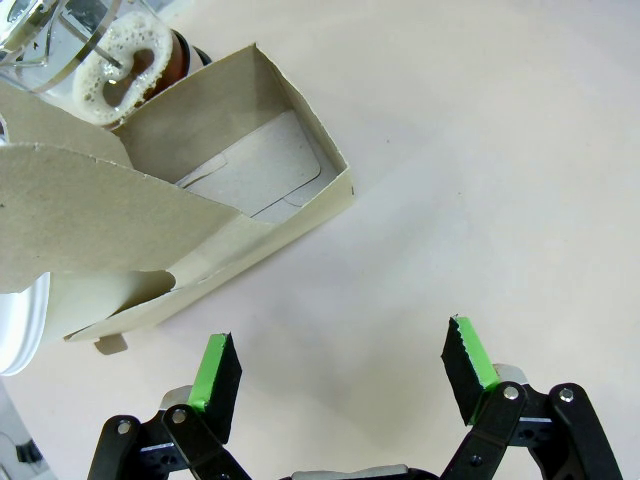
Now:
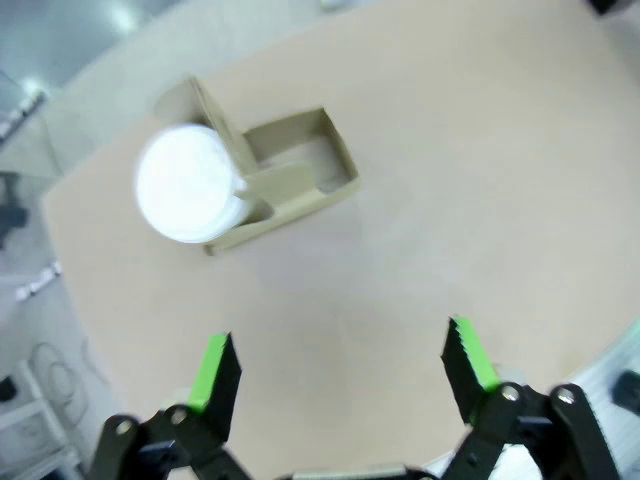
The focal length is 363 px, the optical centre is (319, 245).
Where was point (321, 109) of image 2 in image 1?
[252, 46]
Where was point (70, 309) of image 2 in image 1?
hidden
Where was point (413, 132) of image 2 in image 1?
[439, 83]
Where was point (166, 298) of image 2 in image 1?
[98, 397]
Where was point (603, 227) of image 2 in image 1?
out of view
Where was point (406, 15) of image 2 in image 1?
out of view
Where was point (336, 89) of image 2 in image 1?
[299, 37]
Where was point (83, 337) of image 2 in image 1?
hidden
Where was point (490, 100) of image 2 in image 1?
[544, 25]
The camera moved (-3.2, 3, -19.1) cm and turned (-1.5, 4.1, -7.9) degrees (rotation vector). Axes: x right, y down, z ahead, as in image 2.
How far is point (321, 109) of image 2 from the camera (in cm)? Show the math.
Same point in image 1: (252, 46)
Lens distortion: too large to triangulate
Depth ≈ 34.8 cm
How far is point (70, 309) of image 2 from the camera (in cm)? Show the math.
Same point in image 1: hidden, so can't triangulate
Depth ≈ 140.1 cm
